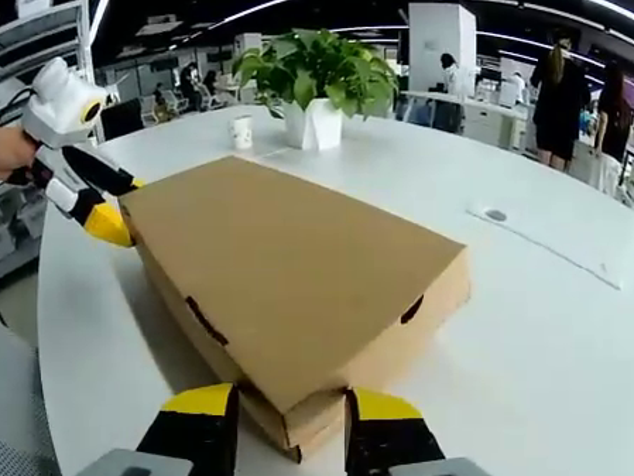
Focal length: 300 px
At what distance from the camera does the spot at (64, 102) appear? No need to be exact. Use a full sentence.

Measured from the camera, the spot at (64, 102) is 171 millimeters away.

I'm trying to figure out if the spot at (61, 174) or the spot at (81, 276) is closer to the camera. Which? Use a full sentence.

For the spot at (61, 174) versus the spot at (81, 276), closer to the camera is the spot at (61, 174).

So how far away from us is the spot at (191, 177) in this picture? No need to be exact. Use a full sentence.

The picture puts the spot at (191, 177) at a depth of 271 millimeters.

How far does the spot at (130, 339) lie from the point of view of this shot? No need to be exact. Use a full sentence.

The spot at (130, 339) sits 221 millimeters from the camera.

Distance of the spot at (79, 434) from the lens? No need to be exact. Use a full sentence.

Seen from the camera, the spot at (79, 434) lies at a depth of 132 millimeters.

